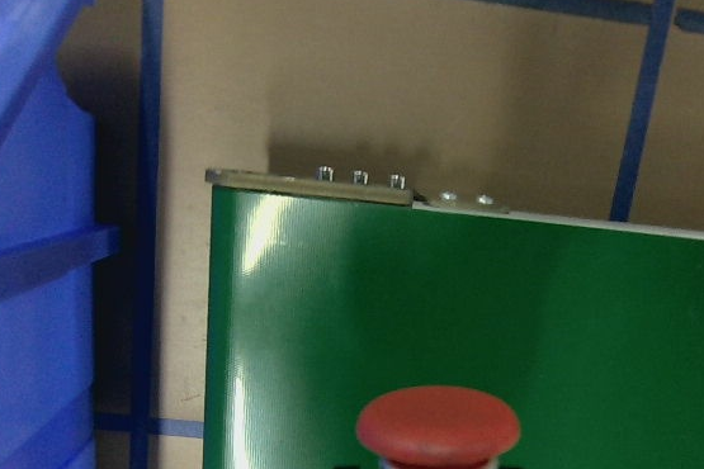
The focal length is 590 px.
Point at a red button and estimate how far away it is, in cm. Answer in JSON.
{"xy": [433, 430], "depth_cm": 13.0}
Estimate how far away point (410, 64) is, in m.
0.284
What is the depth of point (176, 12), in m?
0.276
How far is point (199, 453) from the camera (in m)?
0.330
